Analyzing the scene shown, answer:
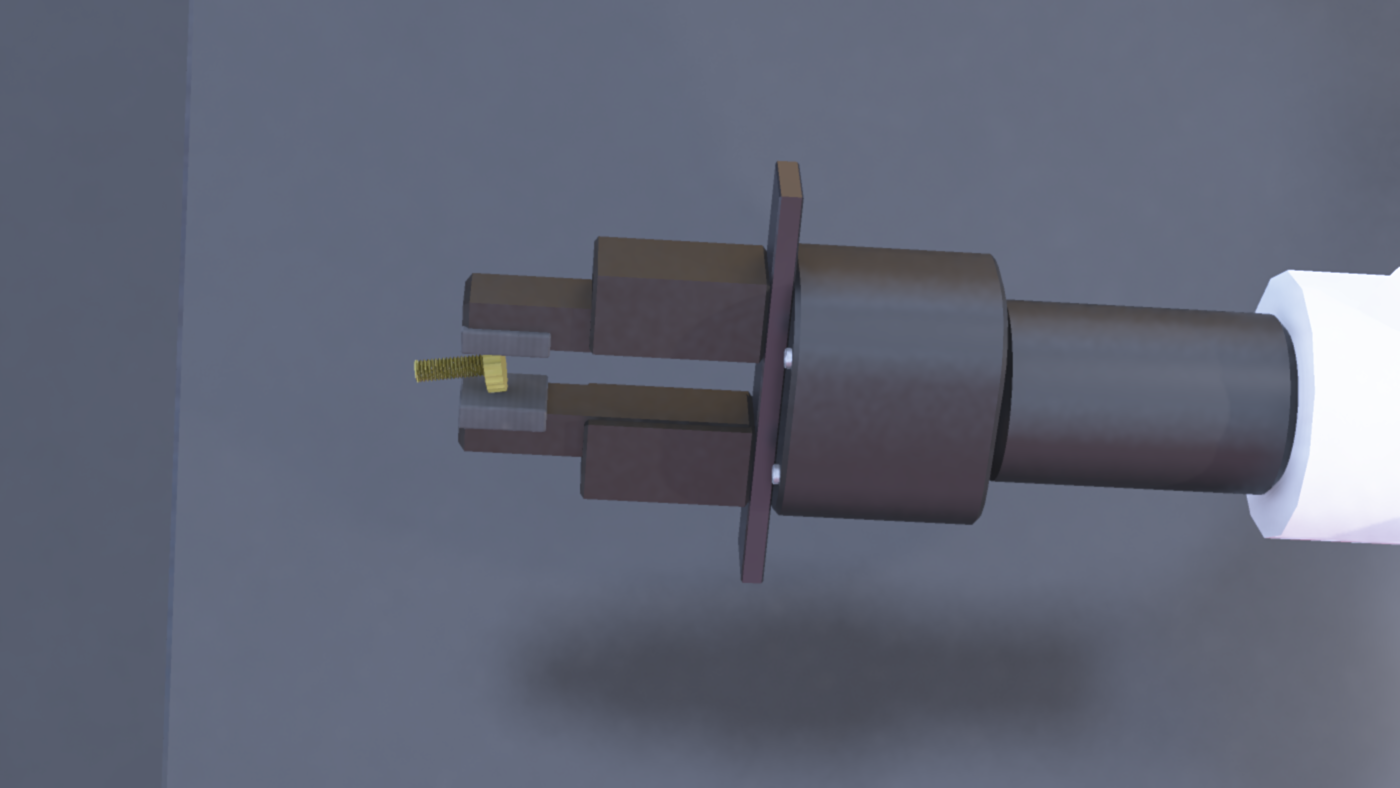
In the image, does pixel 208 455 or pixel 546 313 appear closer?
pixel 546 313

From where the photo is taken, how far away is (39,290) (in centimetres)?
168.5

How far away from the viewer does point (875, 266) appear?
67.4cm

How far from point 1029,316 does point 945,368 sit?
1.28 inches

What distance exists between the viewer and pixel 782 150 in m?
0.893

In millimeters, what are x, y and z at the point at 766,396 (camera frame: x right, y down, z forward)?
(17, 1, 681)

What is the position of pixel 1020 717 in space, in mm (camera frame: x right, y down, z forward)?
(99, 100, 832)

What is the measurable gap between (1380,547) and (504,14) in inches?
13.29

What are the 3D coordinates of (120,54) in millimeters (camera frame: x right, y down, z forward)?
(-375, -220, 1739)

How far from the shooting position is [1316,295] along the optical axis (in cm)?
67.8

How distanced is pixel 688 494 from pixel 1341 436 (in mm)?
165

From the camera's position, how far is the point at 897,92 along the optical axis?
90.1 cm

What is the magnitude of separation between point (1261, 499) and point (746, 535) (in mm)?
136

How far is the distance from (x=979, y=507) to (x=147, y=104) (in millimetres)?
1149

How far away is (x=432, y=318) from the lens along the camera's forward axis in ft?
2.862

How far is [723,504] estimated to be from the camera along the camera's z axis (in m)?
0.697

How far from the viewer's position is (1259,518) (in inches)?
27.89

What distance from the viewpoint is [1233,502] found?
85.6cm

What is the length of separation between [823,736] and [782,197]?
0.235 m

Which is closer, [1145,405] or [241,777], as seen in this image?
[1145,405]

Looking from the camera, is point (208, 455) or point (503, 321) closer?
point (503, 321)
